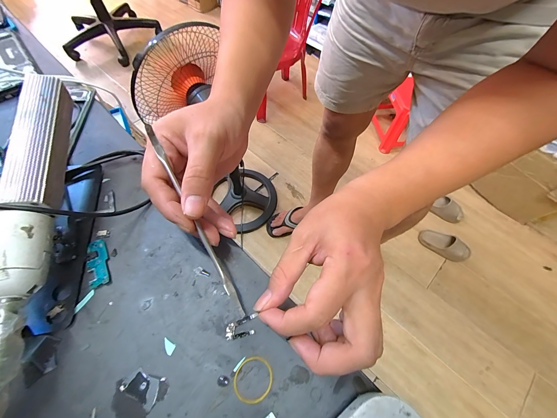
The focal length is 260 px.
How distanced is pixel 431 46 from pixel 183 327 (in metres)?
0.525

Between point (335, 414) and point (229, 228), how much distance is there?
15.8 cm

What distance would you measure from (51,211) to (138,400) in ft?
0.506

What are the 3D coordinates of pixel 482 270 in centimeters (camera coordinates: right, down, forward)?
(82.3, 25.0, 103.8)

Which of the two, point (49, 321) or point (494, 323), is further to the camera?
point (494, 323)

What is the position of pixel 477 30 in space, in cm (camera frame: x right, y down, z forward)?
(29.4, -26.3, 37.9)

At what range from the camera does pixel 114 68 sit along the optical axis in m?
1.537

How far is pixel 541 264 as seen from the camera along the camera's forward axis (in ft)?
3.439

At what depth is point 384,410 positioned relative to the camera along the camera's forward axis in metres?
0.163

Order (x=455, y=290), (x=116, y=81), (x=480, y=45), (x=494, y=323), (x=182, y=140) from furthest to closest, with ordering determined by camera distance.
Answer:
(x=116, y=81) > (x=455, y=290) > (x=494, y=323) > (x=480, y=45) > (x=182, y=140)

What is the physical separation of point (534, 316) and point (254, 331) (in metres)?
1.240

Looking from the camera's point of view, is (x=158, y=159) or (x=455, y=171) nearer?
(x=158, y=159)

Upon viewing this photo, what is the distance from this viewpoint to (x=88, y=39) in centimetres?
165.7

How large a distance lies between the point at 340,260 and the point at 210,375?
12.9cm

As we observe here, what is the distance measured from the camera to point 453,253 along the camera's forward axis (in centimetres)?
101.7

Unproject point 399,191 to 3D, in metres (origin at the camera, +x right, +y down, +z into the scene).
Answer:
(0.111, -0.016, 0.235)

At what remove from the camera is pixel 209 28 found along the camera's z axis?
636 mm

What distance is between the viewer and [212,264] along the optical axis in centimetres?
23.1

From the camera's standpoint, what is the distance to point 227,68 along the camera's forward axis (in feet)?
0.908

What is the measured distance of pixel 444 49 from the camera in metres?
0.415

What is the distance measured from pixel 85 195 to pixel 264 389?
0.245 metres

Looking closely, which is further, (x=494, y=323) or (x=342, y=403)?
(x=494, y=323)

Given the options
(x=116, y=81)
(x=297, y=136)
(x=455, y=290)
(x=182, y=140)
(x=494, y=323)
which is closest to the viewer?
(x=182, y=140)
